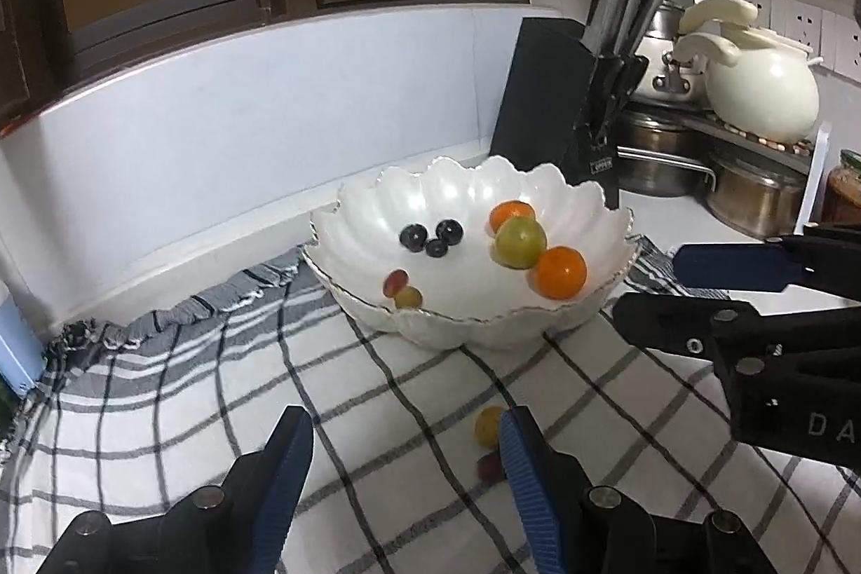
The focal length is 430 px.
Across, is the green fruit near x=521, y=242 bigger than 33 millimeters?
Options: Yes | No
Yes
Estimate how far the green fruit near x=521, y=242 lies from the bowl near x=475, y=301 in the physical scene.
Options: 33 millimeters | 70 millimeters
70 millimeters
